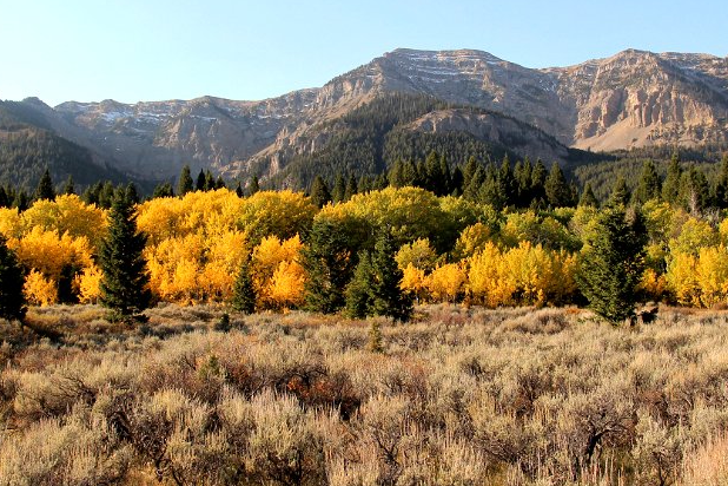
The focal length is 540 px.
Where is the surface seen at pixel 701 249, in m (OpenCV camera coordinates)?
(35.15, 0.56, 57.19)

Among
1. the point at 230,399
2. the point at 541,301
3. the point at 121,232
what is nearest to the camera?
the point at 230,399

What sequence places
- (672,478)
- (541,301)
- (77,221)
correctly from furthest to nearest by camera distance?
1. (77,221)
2. (541,301)
3. (672,478)

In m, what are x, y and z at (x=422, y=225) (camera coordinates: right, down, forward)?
(7.15, -2.21, 67.01)

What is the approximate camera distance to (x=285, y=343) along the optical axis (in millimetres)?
16930

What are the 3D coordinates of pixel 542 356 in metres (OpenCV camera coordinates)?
(4.26, 2.68, 13.32)

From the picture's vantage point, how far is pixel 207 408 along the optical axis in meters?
8.68

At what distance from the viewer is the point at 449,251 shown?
66254 mm

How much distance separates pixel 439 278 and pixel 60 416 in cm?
4531

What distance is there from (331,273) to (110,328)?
2203 centimetres

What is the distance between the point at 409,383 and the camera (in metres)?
10.9

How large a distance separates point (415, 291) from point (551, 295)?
1455cm

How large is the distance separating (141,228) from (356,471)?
62.6 meters

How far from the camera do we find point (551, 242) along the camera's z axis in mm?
68434

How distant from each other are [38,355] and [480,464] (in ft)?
51.3

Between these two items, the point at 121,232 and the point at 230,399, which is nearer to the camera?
the point at 230,399

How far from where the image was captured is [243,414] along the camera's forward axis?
837 centimetres

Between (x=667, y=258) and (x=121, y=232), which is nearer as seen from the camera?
(x=121, y=232)

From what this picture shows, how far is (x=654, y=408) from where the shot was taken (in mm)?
9153

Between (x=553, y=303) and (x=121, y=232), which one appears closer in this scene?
(x=121, y=232)

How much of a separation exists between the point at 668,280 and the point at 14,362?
56.8 metres

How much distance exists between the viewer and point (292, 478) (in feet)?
22.6

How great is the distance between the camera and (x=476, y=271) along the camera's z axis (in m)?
52.3
